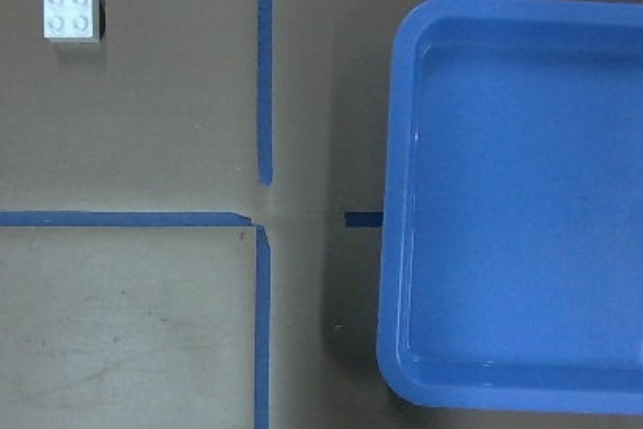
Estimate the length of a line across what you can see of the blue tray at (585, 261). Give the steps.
Real size: about 26.4 cm
Edges: (580, 410), (596, 3)
Apparent size = sqrt((596 - 580)^2 + (410 - 3)^2) = 407 px
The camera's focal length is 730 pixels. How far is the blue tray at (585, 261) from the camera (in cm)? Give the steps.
Distance = focal length * real size / apparent size = 730 * 26.4 / 407 = 47.4 cm
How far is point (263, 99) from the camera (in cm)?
49.9
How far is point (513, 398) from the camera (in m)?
0.479
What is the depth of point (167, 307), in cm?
50.5
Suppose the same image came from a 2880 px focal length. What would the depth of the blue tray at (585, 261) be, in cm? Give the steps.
Distance = focal length * real size / apparent size = 2880 * 26.4 / 407 = 186.8 cm
